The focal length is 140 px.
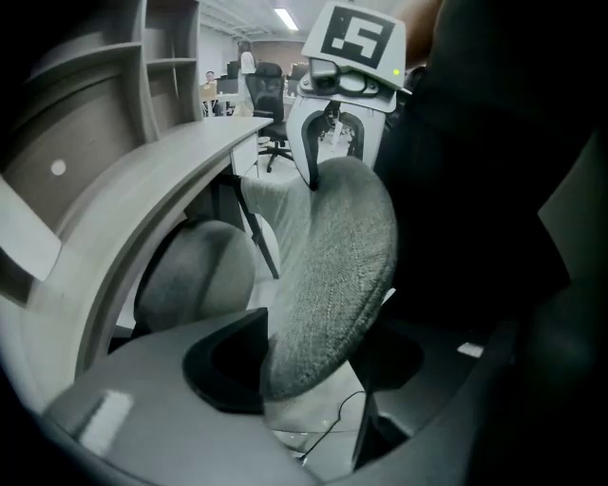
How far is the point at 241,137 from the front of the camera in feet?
1.149

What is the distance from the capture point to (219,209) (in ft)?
1.874

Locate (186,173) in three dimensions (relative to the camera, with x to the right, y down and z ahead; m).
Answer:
(-0.236, -0.138, 0.224)

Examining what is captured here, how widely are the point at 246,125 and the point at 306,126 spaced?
466mm

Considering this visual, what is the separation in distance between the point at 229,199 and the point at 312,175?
1.600 feet

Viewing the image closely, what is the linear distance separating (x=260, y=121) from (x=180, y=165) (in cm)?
42.4

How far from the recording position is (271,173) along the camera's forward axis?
5.062 ft

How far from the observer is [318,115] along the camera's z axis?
124 millimetres

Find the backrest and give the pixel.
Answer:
(332,276)

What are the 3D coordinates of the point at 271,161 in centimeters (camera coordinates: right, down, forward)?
(-38.0, -92.6, 151.6)

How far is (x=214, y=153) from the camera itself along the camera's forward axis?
0.272 meters

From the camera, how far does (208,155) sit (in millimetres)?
270

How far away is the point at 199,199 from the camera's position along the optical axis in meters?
0.550

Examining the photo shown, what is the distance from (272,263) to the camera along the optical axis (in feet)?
2.489
